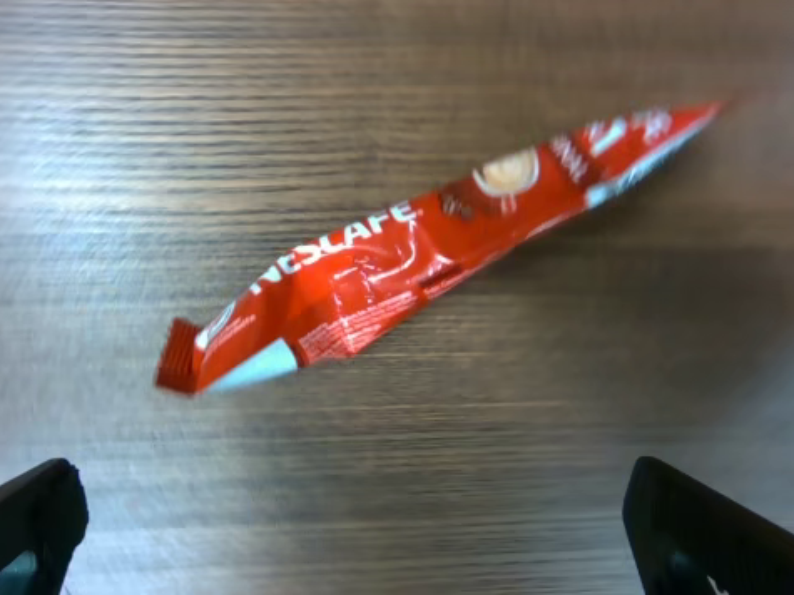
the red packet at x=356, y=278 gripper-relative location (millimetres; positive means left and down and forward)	(-1, -16, 54)
